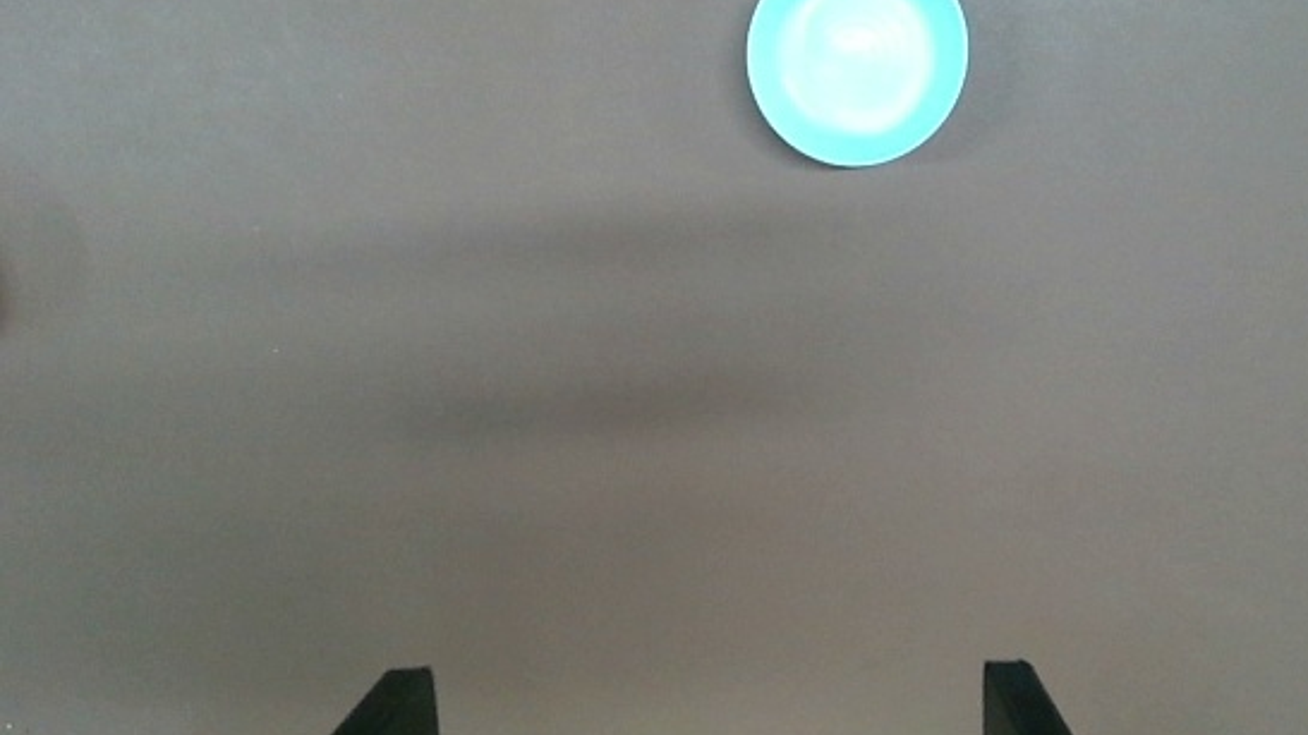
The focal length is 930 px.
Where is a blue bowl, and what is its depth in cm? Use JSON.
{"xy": [856, 51], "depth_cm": 54.0}
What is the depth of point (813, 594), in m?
0.64
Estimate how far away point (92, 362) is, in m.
0.63
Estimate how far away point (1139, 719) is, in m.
0.65
